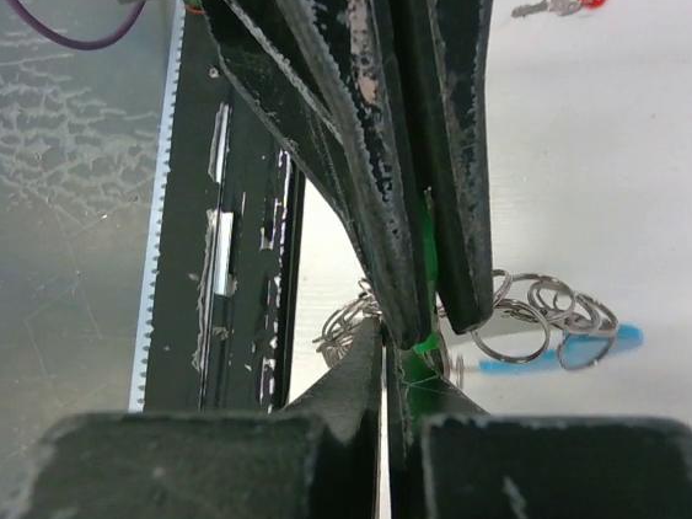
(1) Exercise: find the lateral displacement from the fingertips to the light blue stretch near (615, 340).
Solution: right 158 mm
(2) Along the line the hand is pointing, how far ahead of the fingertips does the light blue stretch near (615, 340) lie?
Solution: 92 mm
